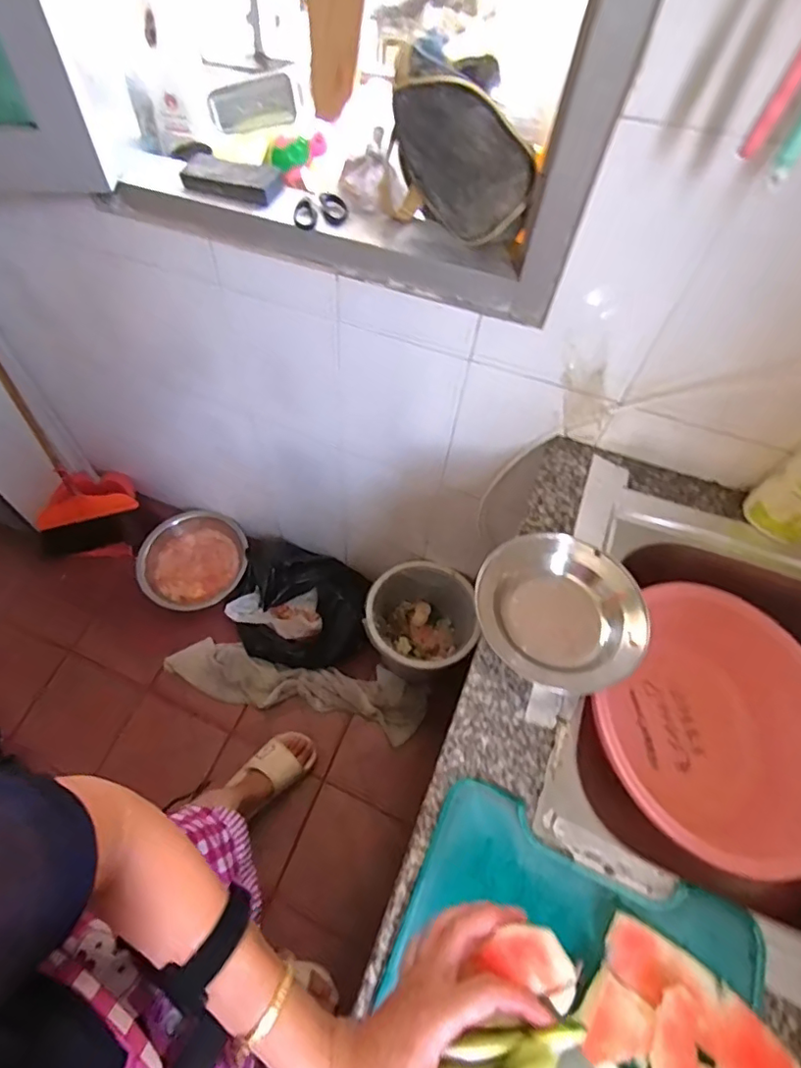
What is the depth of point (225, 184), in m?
0.706
